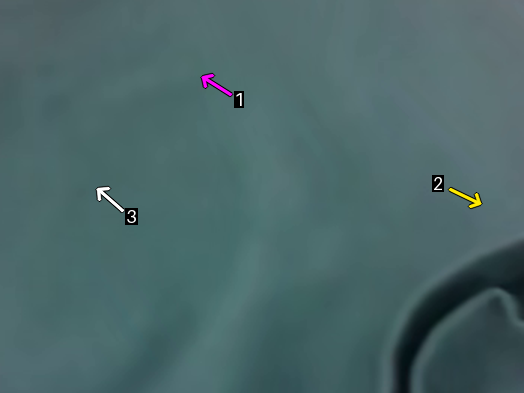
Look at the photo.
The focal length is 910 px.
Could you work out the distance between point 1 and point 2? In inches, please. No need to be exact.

The real-world distance between point 1 and point 2 is approximately 3 in.

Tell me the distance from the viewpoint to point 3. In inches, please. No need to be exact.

Point 3 sits 9 in from the camera.

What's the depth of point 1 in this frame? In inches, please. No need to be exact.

In camera coordinates, point 1 has a depth of 10 in.

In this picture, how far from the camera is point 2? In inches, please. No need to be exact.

The depth of point 2 is 10 in.

